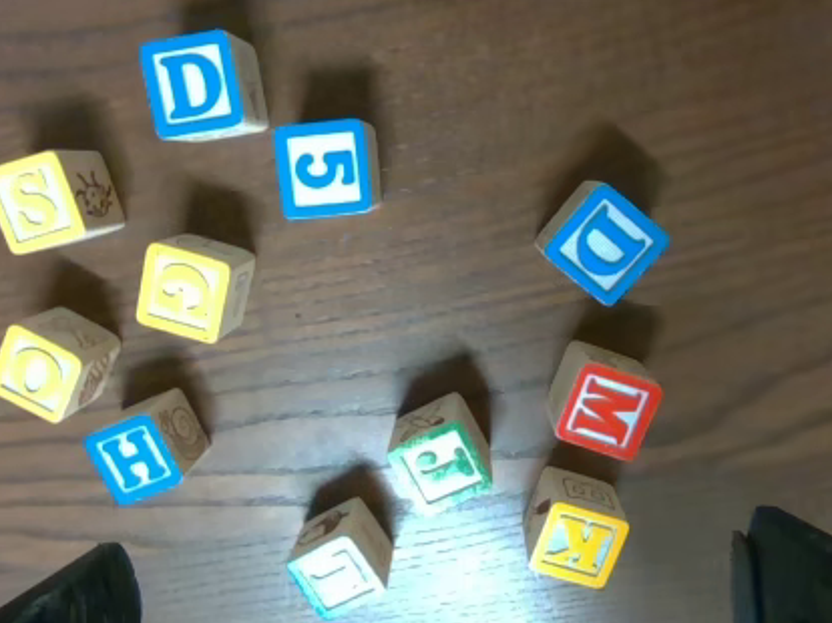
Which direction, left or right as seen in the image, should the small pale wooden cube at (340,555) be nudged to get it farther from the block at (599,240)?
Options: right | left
left
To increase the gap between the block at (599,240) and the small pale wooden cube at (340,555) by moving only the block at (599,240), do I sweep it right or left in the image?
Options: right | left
right
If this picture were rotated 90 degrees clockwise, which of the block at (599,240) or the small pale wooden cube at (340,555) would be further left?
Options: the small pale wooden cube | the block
the small pale wooden cube
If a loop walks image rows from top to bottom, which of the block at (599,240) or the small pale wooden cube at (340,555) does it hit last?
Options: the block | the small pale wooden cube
the small pale wooden cube
